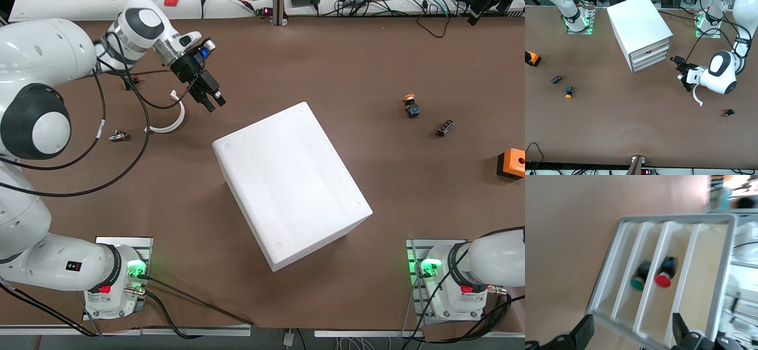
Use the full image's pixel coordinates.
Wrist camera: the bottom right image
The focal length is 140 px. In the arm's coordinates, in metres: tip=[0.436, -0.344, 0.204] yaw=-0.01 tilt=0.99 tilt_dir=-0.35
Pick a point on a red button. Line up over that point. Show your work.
Red button: at (665, 274)
Where the gripper would land: (549, 275)
Error right in the image: about 0.160 m
Error up in the image: about -0.017 m
Image right, in the arm's axes = (cos(yaw), sin(yaw)) = (cos(-0.01), sin(-0.01)) = (1.000, -0.010)
Image up, in the arm's axes = (-sin(yaw), cos(yaw)) = (0.010, 1.000)
Move = error right * image right + error up * image up = 0.160 * (1.000, -0.010) + (-0.017) * (0.010, 1.000) = (0.160, -0.019) m
New position = tip + move = (0.436, -0.344) + (0.160, -0.019) = (0.596, -0.363) m
Distance to move = sqrt(0.160^2 + (-0.019)^2) = 0.161 m
Already lined up (within 0.02 m)? 0.161 >= 0.02, so no
